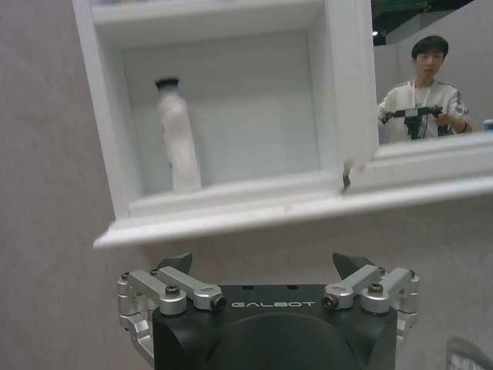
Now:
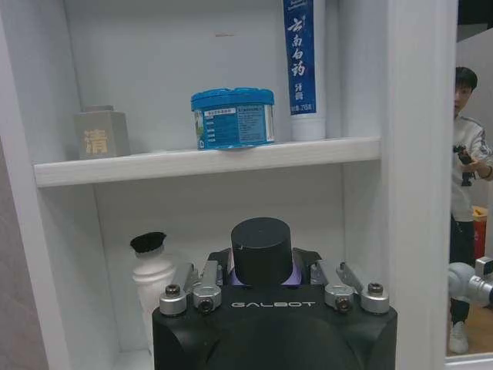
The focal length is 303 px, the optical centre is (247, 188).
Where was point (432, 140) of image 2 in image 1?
out of view
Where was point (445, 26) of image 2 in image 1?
out of view
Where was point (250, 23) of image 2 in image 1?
out of view
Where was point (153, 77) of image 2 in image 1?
out of view
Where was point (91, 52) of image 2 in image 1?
out of view
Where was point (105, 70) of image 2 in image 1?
out of view
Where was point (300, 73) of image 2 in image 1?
out of view
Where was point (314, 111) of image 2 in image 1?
out of view
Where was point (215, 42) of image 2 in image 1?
out of view
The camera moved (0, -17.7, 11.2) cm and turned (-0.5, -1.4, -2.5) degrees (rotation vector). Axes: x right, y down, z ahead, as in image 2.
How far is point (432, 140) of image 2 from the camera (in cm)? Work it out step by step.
In image 1: out of view, so can't triangulate
Depth ≈ 21.5 cm
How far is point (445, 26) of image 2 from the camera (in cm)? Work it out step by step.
In image 1: out of view, so can't triangulate
Depth ≈ 20.3 cm
